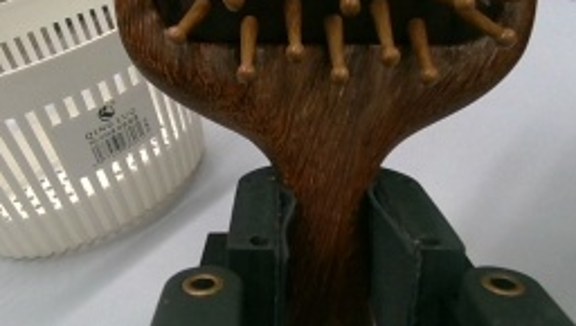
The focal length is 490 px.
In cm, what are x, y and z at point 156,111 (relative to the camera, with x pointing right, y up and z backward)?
(-6.6, 2.6, -24.4)

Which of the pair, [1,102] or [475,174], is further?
[475,174]

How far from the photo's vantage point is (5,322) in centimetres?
21.8

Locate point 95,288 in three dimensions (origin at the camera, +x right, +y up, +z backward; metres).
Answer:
(-0.092, -0.060, -0.228)

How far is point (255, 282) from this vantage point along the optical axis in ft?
0.234

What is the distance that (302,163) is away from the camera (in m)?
0.083

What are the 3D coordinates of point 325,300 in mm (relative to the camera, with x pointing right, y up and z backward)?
(6, -24, -85)

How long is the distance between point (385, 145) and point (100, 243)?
0.209 meters

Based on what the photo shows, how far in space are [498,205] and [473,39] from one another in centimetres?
17.8

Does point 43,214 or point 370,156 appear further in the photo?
point 43,214

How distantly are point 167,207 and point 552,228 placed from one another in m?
0.193

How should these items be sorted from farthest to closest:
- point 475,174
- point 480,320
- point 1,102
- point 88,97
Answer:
point 475,174 → point 88,97 → point 1,102 → point 480,320

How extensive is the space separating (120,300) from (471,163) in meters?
0.193

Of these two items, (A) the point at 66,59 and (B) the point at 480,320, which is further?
(A) the point at 66,59

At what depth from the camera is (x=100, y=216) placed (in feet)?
0.797

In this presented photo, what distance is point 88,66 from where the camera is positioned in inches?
8.11

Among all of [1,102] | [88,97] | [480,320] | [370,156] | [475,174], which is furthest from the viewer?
[475,174]

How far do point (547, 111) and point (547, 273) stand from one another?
0.132 meters

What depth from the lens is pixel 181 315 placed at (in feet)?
0.199

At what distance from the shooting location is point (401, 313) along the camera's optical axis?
0.246 feet

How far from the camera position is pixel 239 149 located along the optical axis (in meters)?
0.307

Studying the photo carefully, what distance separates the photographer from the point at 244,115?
8.2cm

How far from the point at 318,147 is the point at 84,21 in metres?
0.278
